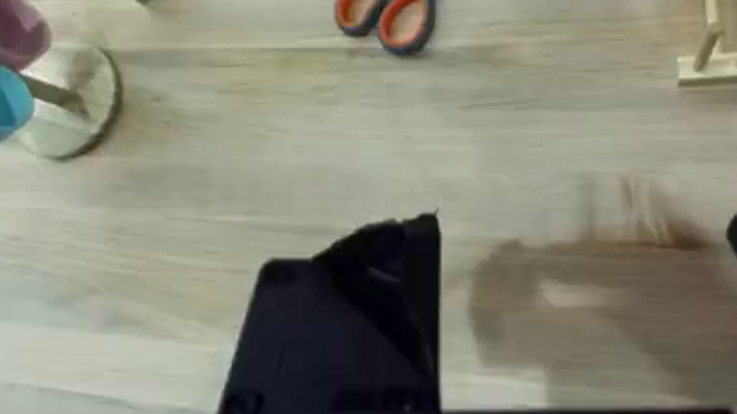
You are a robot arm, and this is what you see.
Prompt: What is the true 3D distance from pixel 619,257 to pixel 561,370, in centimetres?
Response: Close to 8.2 cm.

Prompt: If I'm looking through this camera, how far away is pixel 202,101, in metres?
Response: Its depth is about 0.525 m.

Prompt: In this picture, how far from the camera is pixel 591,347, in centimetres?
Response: Looks like 40.2 cm.

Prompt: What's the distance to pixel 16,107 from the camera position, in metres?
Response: Its depth is about 0.483 m.

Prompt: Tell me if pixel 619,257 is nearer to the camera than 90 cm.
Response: Yes

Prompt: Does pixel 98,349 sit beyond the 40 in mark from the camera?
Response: No

